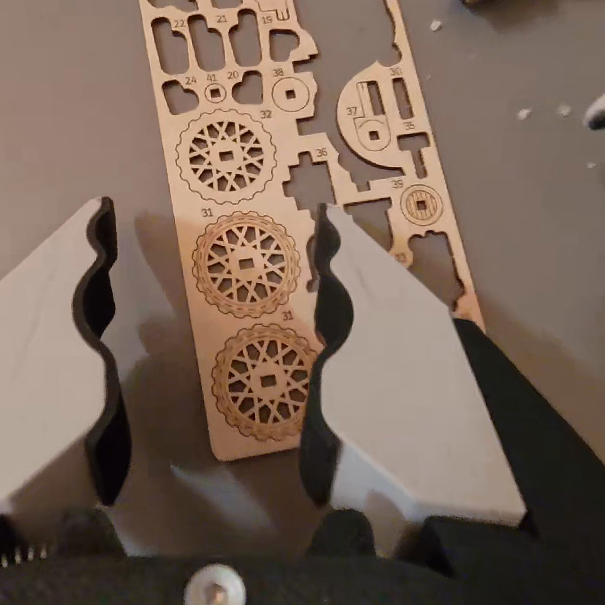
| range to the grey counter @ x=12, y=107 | 14.9 centimetres |
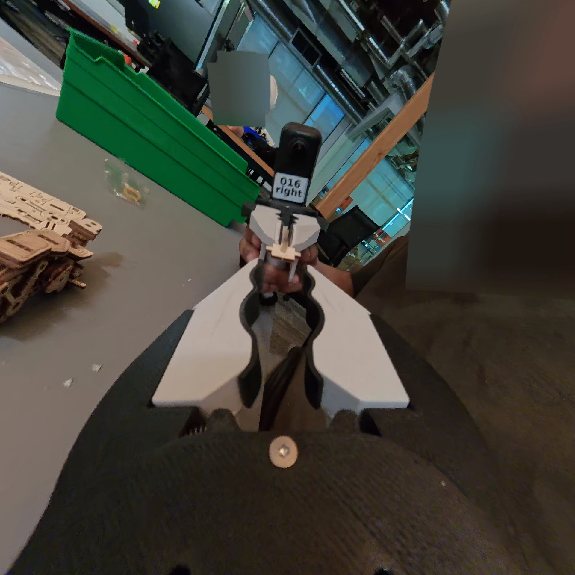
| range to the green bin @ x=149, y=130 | 34.6 centimetres |
